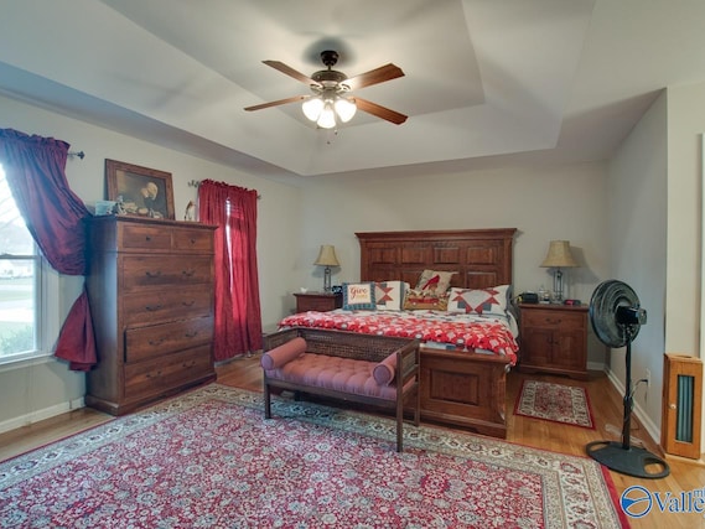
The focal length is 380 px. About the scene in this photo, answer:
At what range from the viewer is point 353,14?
2.41m

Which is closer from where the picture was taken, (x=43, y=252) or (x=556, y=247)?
(x=43, y=252)

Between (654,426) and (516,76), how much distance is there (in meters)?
2.68

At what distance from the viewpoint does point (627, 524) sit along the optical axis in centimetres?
185

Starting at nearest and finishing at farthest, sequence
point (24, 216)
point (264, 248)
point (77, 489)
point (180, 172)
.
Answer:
1. point (77, 489)
2. point (24, 216)
3. point (180, 172)
4. point (264, 248)

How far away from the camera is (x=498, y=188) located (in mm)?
4836

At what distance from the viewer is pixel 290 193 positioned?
5.84 meters

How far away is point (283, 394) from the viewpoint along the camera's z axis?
351cm

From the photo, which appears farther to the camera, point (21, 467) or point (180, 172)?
point (180, 172)

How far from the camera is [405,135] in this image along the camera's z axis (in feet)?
14.1

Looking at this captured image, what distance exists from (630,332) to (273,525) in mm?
2392

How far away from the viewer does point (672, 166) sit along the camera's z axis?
249 centimetres

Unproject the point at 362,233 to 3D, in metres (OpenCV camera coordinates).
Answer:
(0.14, -0.45, 5.46)

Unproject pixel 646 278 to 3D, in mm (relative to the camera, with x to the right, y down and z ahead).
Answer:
(2227, 104, 2916)

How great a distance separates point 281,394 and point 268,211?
2769mm

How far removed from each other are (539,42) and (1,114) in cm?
369

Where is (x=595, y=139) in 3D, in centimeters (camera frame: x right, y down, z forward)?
(229, -118, 361)

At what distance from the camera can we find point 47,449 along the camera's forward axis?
97.1 inches

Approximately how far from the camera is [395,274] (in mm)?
5249

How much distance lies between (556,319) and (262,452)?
10.9 feet

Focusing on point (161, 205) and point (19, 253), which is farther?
point (161, 205)

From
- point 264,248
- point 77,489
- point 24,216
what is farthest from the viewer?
point 264,248

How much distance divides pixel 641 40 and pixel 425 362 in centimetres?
239
